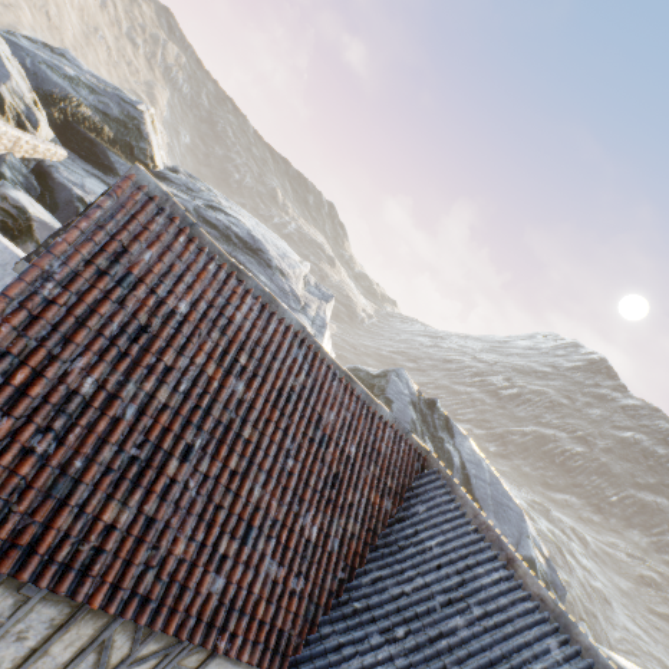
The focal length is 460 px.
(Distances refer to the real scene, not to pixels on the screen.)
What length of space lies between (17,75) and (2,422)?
18688mm

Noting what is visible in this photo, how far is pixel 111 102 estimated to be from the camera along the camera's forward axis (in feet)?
72.6

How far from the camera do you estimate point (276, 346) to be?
7372 mm

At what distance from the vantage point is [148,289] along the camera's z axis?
5.95 meters

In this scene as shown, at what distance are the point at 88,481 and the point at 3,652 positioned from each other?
1.72 meters

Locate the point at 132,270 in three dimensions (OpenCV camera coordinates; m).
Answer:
(-2.46, -0.81, 5.76)

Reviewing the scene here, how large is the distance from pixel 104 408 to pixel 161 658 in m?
2.95

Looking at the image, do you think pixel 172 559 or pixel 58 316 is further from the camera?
pixel 172 559

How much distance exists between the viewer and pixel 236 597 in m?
6.03

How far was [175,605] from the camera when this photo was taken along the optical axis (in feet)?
18.0

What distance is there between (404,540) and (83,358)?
236 inches

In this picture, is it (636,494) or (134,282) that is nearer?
(134,282)

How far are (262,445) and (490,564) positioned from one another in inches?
170

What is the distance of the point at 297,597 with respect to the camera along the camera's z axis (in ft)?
22.3

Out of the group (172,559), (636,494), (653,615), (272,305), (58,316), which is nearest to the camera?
(58,316)

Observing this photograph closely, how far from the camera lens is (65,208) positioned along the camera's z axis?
16.7 meters

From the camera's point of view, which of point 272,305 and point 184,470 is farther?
point 272,305

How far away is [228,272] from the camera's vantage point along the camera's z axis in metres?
6.95

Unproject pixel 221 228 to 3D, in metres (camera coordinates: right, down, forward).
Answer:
(-5.70, -5.49, 23.48)

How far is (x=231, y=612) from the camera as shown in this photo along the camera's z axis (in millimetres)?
5948

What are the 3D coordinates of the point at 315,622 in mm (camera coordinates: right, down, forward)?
(-243, 4005, 6888)

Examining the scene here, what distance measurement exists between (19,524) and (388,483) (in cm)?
583

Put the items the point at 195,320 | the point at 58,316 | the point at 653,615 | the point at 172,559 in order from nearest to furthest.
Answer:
the point at 58,316, the point at 172,559, the point at 195,320, the point at 653,615
